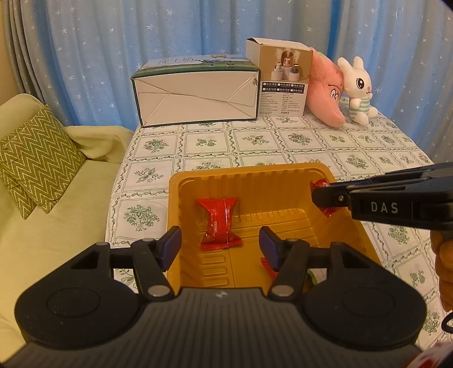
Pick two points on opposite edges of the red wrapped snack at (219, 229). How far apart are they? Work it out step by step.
Real size ≈ 6.3 cm
Edge pixels: (217, 199), (221, 249)
Size in the image = √((221 − 217)² + (249 − 199)²) = 50 px
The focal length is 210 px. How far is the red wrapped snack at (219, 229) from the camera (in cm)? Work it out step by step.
Depth = focal length × real size ÷ size in the image = 210 × 6.3 ÷ 50 = 26.5 cm
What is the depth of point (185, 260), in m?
0.192
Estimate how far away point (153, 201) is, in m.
0.305
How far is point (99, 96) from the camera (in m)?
0.855
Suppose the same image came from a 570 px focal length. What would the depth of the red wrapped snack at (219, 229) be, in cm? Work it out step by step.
Depth = focal length × real size ÷ size in the image = 570 × 6.3 ÷ 50 = 71.8 cm
